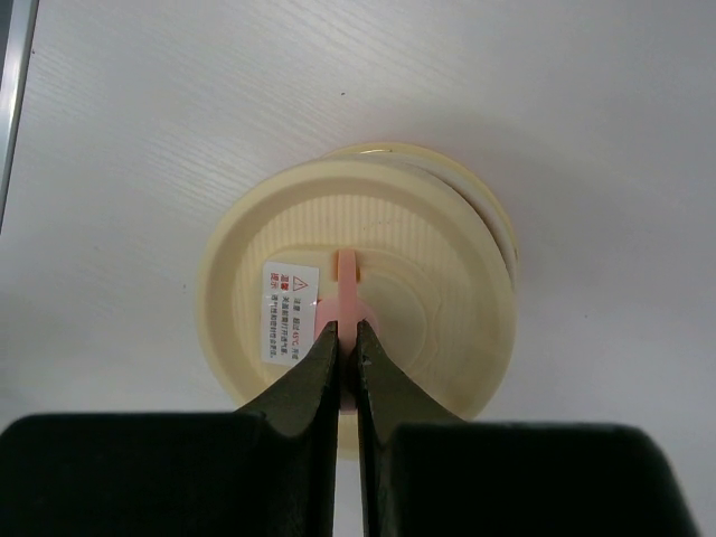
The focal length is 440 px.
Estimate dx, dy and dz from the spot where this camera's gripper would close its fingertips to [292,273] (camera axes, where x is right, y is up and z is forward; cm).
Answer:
(-1.9, 2.0, 0.3)

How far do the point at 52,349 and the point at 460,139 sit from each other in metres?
0.286

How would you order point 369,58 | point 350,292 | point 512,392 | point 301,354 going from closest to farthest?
1. point 350,292
2. point 301,354
3. point 369,58
4. point 512,392

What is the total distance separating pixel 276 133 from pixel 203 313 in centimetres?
10.5

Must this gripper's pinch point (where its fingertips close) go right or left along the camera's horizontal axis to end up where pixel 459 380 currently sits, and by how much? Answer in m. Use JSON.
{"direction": "right", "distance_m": 0.040}

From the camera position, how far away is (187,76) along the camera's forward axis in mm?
217

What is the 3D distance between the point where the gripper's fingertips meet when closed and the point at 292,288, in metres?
0.024

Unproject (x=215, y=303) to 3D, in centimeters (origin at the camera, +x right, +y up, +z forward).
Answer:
(-5.2, -1.1, 16.0)

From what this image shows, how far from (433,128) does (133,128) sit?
0.156 meters

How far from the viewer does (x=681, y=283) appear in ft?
0.719

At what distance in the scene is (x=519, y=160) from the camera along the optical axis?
21.0cm

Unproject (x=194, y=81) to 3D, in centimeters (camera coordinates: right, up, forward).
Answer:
(-8.2, 9.5, 21.7)

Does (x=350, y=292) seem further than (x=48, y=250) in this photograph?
No

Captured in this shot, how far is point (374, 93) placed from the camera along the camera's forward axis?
20.8 centimetres

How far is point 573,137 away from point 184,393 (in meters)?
0.269

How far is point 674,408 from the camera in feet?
0.795

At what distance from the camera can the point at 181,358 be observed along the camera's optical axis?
0.274 metres

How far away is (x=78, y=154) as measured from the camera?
0.780 feet

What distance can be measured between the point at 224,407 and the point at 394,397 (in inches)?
8.97

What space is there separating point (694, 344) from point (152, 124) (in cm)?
30.7

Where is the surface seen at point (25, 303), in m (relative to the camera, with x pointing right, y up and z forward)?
(-0.212, -0.020, 0.276)

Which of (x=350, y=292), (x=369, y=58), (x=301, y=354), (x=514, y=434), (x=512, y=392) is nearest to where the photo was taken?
(x=514, y=434)

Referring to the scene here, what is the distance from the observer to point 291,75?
0.210 meters

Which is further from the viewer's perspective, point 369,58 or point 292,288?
point 369,58

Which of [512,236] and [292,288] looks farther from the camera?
[512,236]

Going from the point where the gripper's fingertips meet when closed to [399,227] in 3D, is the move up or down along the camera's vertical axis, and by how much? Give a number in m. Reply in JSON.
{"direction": "up", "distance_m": 0.035}

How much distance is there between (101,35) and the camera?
215 millimetres
